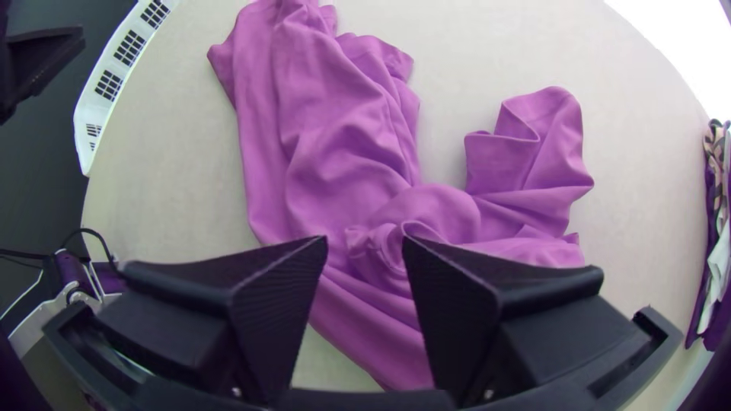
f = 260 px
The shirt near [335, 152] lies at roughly 16.2 centimeters from the camera.
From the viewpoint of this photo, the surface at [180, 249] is 21.5 centimeters away.
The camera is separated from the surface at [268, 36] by 22.2 centimeters.
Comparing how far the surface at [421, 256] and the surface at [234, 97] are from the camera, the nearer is the surface at [421, 256].
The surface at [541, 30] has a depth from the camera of 18.6 centimeters.
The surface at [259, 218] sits 17.4 centimeters from the camera.
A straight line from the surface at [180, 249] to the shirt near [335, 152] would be 20.5 centimeters long.
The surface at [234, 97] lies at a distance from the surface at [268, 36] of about 7.3 centimeters.
